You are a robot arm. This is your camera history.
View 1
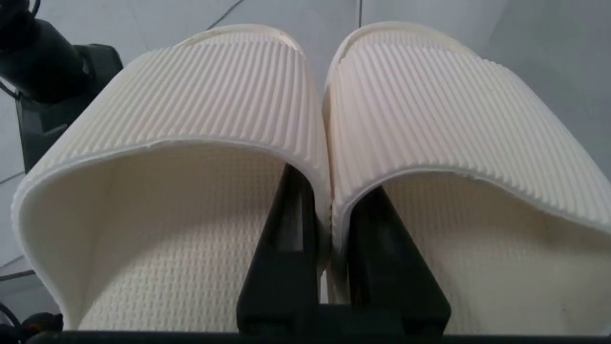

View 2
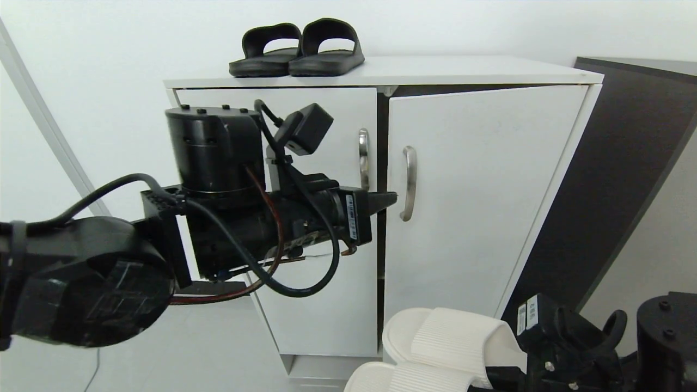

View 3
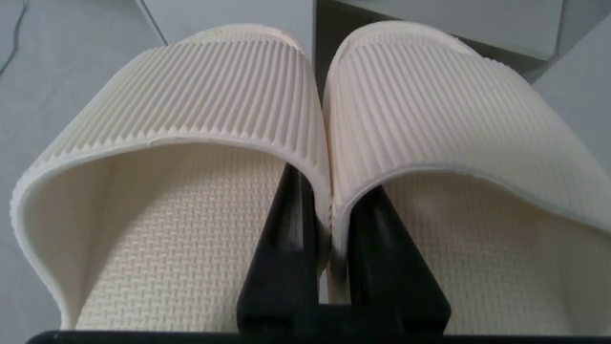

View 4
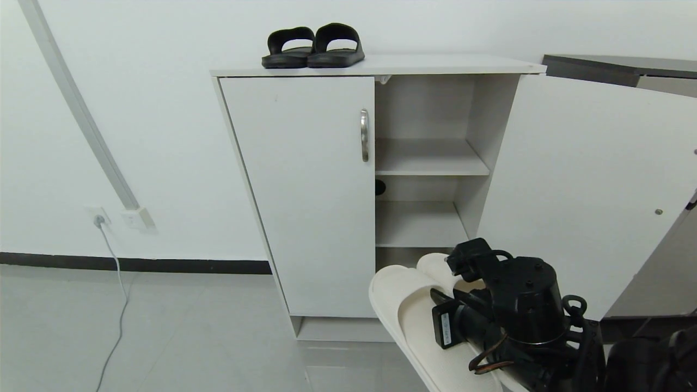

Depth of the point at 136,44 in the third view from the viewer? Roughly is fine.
17 inches
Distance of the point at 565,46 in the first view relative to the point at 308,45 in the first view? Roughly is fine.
26 inches
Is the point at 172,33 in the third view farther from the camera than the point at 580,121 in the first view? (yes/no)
Yes
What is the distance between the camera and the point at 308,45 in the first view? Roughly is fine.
35 inches
